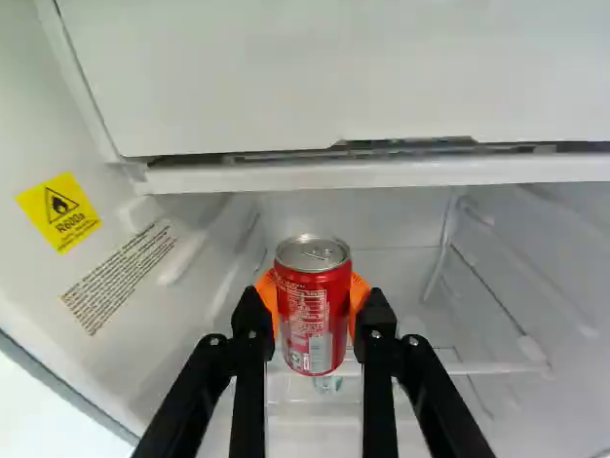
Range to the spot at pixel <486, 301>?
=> 36 cm
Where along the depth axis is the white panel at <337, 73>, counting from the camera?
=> 11 cm
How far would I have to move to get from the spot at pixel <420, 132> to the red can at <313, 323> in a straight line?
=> 14 cm
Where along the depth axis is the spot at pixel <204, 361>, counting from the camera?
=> 11 cm
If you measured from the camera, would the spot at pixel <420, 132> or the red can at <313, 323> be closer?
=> The spot at pixel <420, 132>
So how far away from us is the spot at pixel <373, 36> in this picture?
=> 10 cm
